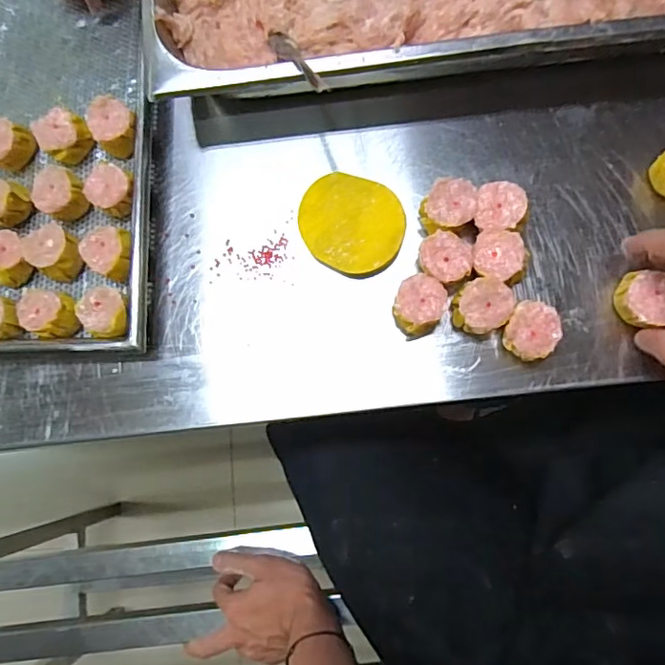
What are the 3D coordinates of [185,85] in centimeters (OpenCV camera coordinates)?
(-10.6, -17.8, 37.2)

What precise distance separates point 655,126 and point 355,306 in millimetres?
267

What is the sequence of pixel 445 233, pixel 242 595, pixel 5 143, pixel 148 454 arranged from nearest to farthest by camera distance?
pixel 445 233 < pixel 5 143 < pixel 242 595 < pixel 148 454

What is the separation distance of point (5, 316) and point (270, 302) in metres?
0.198

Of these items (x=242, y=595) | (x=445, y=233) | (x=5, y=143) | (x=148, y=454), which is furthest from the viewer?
(x=148, y=454)

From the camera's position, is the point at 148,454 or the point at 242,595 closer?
the point at 242,595

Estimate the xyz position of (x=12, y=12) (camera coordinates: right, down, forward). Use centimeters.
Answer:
(-29.2, -29.2, 46.4)

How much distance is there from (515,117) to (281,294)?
0.764 feet

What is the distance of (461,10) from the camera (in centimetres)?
38.4

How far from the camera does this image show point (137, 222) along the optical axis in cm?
40.0

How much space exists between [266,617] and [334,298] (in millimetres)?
340

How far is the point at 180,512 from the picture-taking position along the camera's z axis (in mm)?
1341

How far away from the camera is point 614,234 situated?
399mm

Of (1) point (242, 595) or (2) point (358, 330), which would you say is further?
(1) point (242, 595)

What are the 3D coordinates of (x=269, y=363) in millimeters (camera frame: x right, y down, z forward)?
(-49, 23, 412)

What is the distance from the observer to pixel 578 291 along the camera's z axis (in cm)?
39.5

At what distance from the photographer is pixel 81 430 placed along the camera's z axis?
40.8cm

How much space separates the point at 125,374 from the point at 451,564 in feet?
0.999

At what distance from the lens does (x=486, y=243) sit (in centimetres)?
37.7

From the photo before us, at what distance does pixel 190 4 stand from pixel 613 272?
0.385 m

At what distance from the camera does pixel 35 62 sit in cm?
45.5

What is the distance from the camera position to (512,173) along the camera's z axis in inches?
16.27
